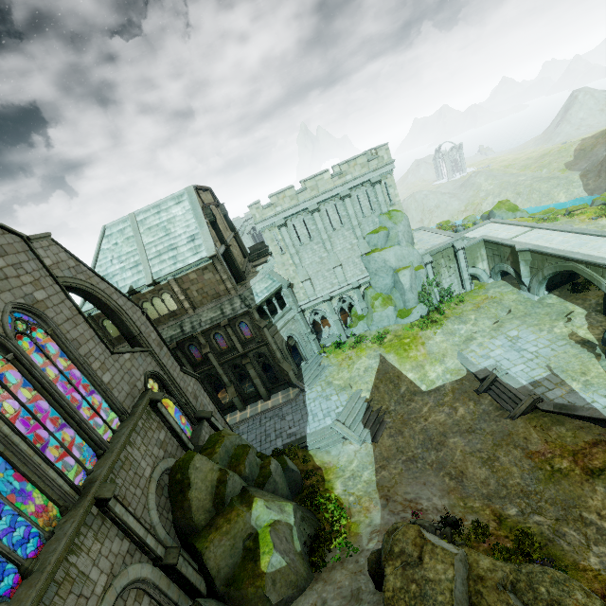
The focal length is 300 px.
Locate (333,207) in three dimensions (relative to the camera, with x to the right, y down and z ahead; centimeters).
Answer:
(292, -904, 2878)

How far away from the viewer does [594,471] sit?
50.9ft

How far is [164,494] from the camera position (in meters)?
15.0

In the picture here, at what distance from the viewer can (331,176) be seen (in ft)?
90.9

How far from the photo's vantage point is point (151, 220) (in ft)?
90.6

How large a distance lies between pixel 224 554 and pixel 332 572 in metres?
4.79

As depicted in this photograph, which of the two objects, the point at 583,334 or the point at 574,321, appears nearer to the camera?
the point at 583,334

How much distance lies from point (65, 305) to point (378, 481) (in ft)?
66.0

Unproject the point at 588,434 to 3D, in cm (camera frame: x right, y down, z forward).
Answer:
(1593, 732, 1691)

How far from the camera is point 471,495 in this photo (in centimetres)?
1705

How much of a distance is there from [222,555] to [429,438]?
571 inches

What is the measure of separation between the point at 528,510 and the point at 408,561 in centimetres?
1071

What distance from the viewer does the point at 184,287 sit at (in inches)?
1059

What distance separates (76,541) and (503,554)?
17.3 m

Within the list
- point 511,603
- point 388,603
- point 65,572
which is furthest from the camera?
point 65,572

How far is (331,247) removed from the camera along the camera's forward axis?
1176 inches

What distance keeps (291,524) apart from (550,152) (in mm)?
95632

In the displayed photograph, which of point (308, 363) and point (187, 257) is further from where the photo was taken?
point (308, 363)

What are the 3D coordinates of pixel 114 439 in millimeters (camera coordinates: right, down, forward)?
(-8426, 6103, 13516)

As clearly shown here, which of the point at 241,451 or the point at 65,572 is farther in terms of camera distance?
the point at 241,451

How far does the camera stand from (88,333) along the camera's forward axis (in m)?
14.9

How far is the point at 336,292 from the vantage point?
1219 inches

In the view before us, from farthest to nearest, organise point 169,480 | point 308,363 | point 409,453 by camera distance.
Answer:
point 308,363
point 409,453
point 169,480
